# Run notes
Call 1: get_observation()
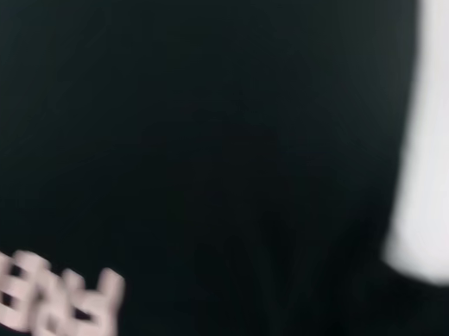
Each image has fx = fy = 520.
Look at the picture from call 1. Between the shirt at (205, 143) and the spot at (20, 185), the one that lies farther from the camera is the spot at (20, 185).
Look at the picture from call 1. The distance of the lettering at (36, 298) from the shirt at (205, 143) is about 17.0 centimeters.
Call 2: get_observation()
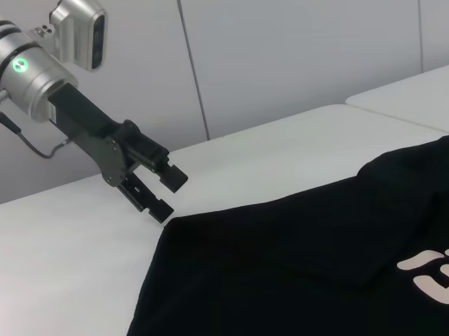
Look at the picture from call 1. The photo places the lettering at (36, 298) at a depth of 38.7 centimeters.
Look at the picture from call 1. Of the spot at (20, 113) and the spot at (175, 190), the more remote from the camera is the spot at (20, 113).
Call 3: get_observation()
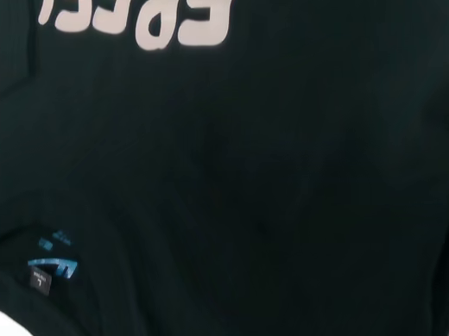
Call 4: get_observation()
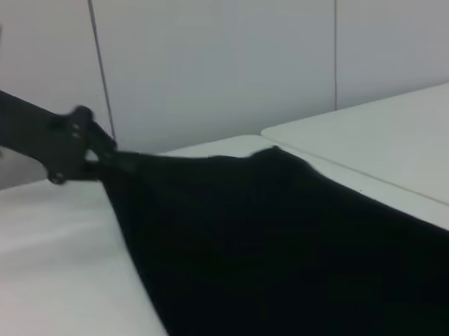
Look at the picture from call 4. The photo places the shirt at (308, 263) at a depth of 41.8 centimeters.
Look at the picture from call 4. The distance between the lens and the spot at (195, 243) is 46.3 centimeters.
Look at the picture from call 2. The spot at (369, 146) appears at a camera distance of 62.1 centimeters.
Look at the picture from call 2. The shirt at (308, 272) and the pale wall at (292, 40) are 50.6 centimeters apart.
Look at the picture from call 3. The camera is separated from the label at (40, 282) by 31.5 centimeters.
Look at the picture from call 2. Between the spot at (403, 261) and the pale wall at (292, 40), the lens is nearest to the spot at (403, 261).
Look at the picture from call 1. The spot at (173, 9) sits 44.5 centimeters from the camera.
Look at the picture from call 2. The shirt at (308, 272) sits 39.7 centimeters from the camera.
